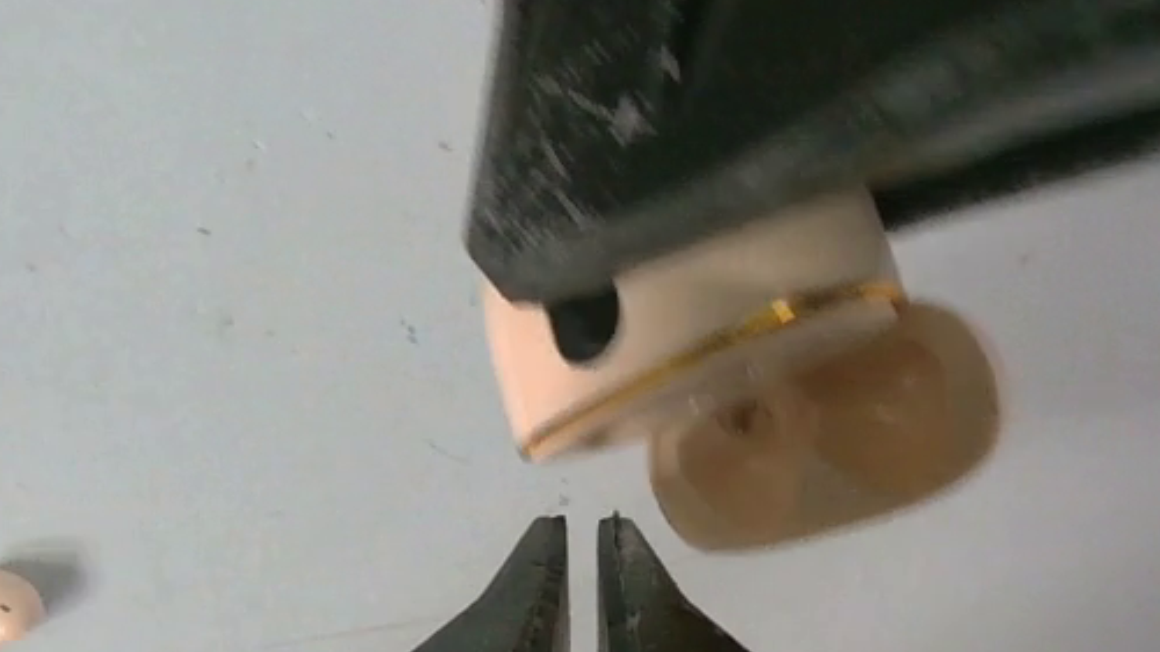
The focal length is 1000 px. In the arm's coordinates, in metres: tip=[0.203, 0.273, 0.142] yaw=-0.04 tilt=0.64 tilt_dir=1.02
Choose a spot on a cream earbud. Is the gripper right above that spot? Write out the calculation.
Cream earbud: pixel (1, 604)
Where the gripper would land: (419, 333)
Error right in the image ≈ -0.110 m
Error up in the image ≈ -0.061 m
Image right, in the arm's axes = (cos(yaw), sin(yaw)) = (cos(-0.04), sin(-0.04)) = (0.999, -0.040)
Image up, in the arm's axes = (-sin(yaw), cos(yaw)) = (0.040, 0.999)
Move = error right × image right + error up × image up = -0.110 × (0.999, -0.040) + (-0.061) × (0.040, 0.999) = (-0.112, -0.057) m
Goal = tip + move = (0.203, 0.273) + (-0.112, -0.057) = (0.091, 0.216) m
Length of the move = √((-0.112)² + (-0.057)²) = 0.126 m
Lined up (within 0.02 m)? 0.126 ≥ 0.02, so no
